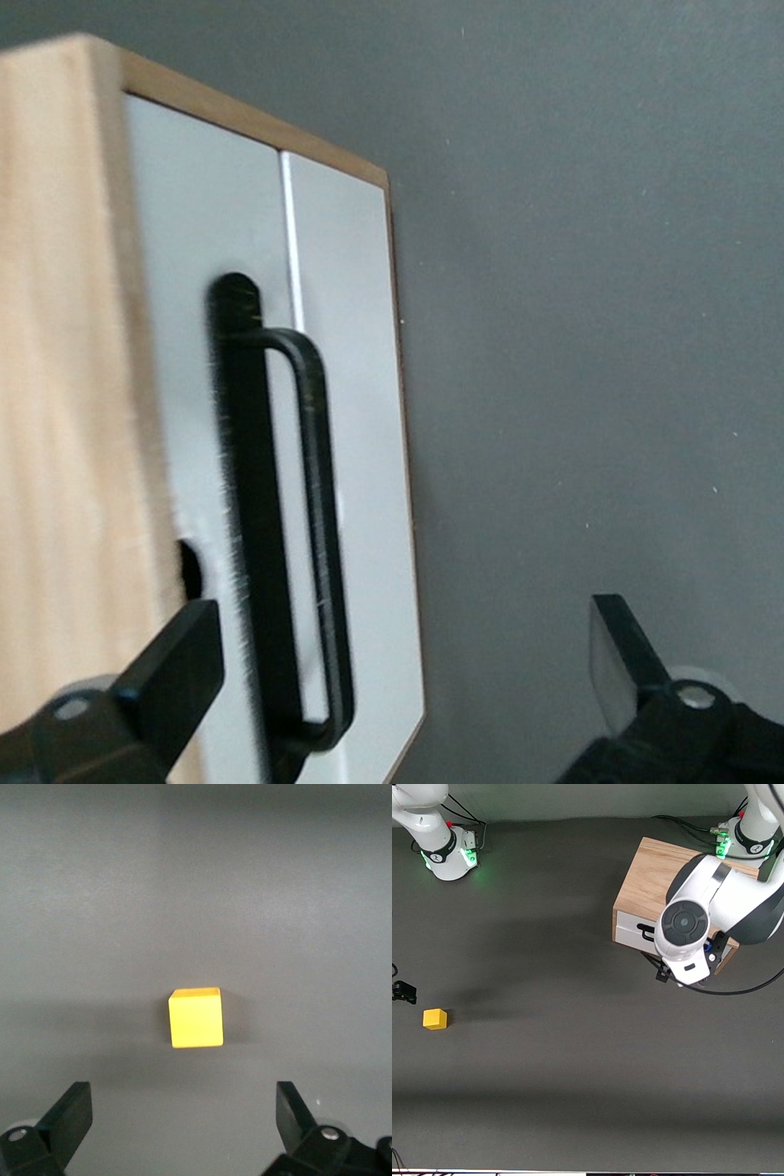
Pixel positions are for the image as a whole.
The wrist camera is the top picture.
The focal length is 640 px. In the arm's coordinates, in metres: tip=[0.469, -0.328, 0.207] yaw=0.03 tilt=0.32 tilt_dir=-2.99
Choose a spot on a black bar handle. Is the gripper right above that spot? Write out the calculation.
Black bar handle: at (325, 539)
Where the gripper would land: (547, 459)
Offset right in the picture ≈ -0.055 m
Offset up in the picture ≈ 0.002 m
Picture right, in the arm's axes = (cos(yaw), sin(yaw)) = (cos(0.03), sin(0.03)) = (1.000, 0.030)
Picture up, in the arm's axes = (-sin(yaw), cos(yaw)) = (-0.030, 1.000)
Move = offset right × picture right + offset up × picture up = -0.055 × (1.000, 0.030) + 0.002 × (-0.030, 1.000) = (-0.055, 0.000) m
New position = tip + move = (0.469, -0.328) + (-0.055, 0.000) = (0.414, -0.328) m
Length of the move = √((-0.055)² + 0.000²) = 0.055 m
Lined up (within 0.02 m)? 0.055 ≥ 0.02, so no
